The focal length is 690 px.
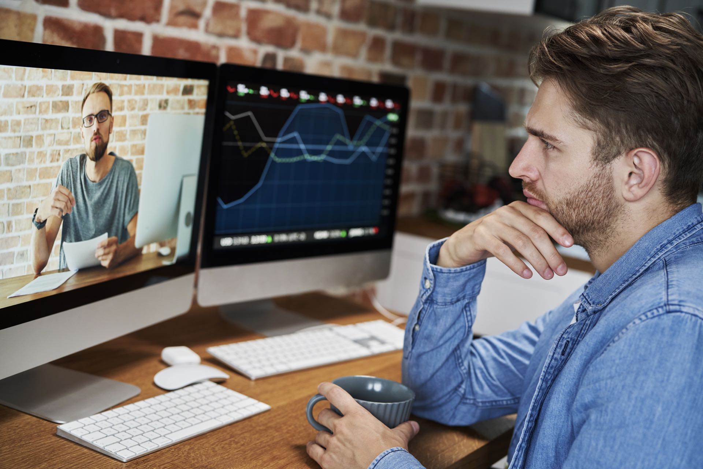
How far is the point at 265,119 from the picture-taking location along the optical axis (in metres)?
1.33

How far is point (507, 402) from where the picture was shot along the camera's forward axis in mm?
1191

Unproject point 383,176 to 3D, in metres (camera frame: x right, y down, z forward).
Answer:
(0.07, -0.14, 1.61)

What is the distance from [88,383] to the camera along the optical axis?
1.09 metres

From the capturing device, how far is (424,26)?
90.4 inches

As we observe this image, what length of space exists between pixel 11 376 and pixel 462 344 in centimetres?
73

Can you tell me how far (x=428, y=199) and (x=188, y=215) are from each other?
145 cm

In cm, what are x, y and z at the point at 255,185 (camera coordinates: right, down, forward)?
(-19, -10, 134)

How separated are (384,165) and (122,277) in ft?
2.35

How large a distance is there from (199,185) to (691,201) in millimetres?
800

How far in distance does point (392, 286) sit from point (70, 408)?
4.43 ft

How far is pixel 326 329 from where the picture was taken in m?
1.48

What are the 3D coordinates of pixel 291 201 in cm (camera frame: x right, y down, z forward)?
(-12, -7, 142)

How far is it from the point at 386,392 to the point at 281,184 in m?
0.52

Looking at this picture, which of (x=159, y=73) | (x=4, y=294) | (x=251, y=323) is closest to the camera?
(x=4, y=294)

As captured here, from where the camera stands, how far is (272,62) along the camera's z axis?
5.70 ft

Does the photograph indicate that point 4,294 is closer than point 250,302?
Yes

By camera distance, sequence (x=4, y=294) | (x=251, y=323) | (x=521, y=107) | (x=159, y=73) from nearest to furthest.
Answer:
(x=4, y=294)
(x=159, y=73)
(x=251, y=323)
(x=521, y=107)

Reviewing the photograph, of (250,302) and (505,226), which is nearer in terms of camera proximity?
(505,226)

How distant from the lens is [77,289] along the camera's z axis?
1.00 m

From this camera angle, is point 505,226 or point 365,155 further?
point 365,155

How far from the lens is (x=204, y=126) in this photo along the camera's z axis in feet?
4.00

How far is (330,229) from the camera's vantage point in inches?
59.7
